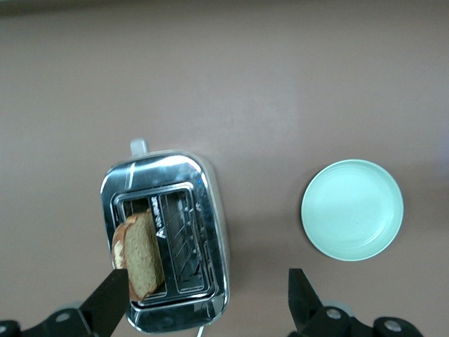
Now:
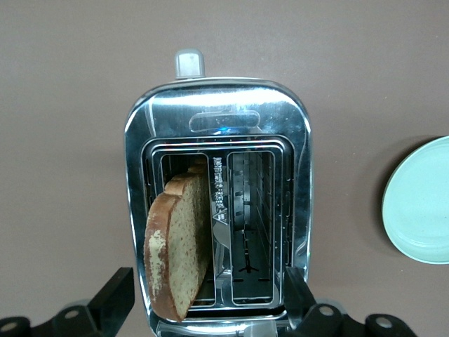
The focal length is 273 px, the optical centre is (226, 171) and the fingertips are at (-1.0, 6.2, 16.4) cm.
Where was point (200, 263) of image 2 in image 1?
[157, 270]
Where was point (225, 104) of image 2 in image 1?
[153, 167]
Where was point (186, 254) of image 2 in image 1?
[141, 259]
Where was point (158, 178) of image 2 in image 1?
[121, 215]
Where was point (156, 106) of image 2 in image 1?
[117, 173]
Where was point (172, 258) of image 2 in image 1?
[129, 257]
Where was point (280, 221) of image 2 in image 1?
[197, 231]
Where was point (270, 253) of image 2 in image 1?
[197, 255]
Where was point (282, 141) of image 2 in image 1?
[189, 183]
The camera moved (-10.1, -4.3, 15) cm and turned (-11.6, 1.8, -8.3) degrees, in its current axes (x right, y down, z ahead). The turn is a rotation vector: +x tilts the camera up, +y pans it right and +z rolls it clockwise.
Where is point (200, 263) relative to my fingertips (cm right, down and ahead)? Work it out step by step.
In image 1: (157, 270)
Lens distortion: small
Without the rotation = (157, 270) rotated by (11.6, -1.8, 8.3) degrees = (142, 201)
Parallax in y = 201 − 263 = -62 px
Pixels from centre = 201 − 171 = 30 px
Depth = (focal length × move down − pixels from centre × move ahead) ÷ parallax = (273 × (-4.3) − 30 × 15) ÷ (-62) = (-1173.9 − 450) ÷ (-62) = -1623.9 ÷ (-62) = 26.2 cm
Right of the camera = (x − centre x) × depth ÷ focal length = (200 − 226) × 26.2 ÷ 273 = -2.5 cm
Down from the camera = (y − centre y) × depth ÷ focal length = (263 − 171) × 26.2 ÷ 273 = 8.8 cm
From the fingertips = (right, down, depth) − fingertips = (-2.5, 8.8, 26.2) − (-1.0, 6.2, 16.4) = (-1.5, 2.6, 9.8) cm
Would closing now pinch that exact spot? no
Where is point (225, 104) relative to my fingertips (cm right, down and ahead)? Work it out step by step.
In image 1: (153, 167)
Lens distortion: small
Without the rotation = (153, 167) rotated by (11.6, -1.8, 8.3) degrees = (147, 99)
Parallax in x = 147 − 225 = -78 px
Pixels from centre = 147 − 226 = -79 px
Depth = (focal length × move right − pixels from centre × move ahead) ÷ parallax = (273 × (-10.1) − (-79) × 15) ÷ (-78) = (-2757.3 − (-1185)) ÷ (-78) = -1572.3 ÷ (-78) = 20.2 cm
Right of the camera = (x − centre x) × depth ÷ focal length = (225 − 226) × 20.2 ÷ 273 = -0.1 cm
Down from the camera = (y − centre y) × depth ÷ focal length = (104 − 171) × 20.2 ÷ 273 = -5.0 cm
From the fingertips = (right, down, depth) − fingertips = (-0.1, -5.0, 20.2) − (-1.0, 6.2, 16.4) = (0.9, -11.2, 3.8) cm
Would closing now pinch that exact spot? no
